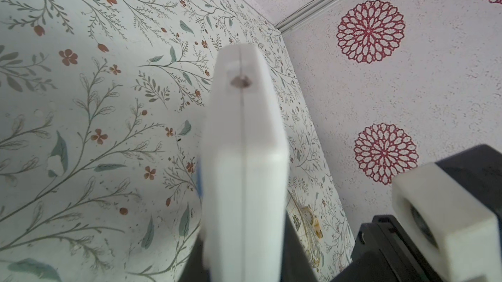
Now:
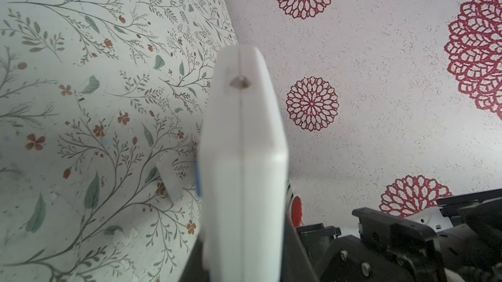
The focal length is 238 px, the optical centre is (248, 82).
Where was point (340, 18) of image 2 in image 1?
[410, 60]
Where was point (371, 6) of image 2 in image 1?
[448, 47]
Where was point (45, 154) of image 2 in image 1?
[155, 184]
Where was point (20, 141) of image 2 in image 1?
[141, 171]
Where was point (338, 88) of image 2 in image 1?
[416, 137]
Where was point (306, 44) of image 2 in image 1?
[372, 88]
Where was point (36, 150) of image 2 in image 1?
[150, 179]
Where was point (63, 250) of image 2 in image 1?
[163, 269]
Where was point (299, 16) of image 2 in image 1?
[364, 60]
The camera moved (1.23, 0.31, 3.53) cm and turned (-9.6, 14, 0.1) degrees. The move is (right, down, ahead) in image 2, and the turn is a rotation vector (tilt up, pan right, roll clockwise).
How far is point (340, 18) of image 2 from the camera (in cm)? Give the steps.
Same point in image 1: (410, 60)
Lens distortion: small
Corrected for the turn = (410, 60) rotated by (9.6, -14, -0.1) degrees = (339, 24)
Shift in y = 24 - 18 = 6 px, too small to triangulate
Depth by eye ≈ 76.8 cm
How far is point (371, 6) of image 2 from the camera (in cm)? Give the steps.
Same point in image 1: (448, 47)
Lens distortion: small
Corrected for the turn = (448, 47) rotated by (9.6, -14, -0.1) degrees = (369, 13)
Shift in y = 13 - 6 = 7 px, too small to triangulate
Depth by eye ≈ 73.1 cm
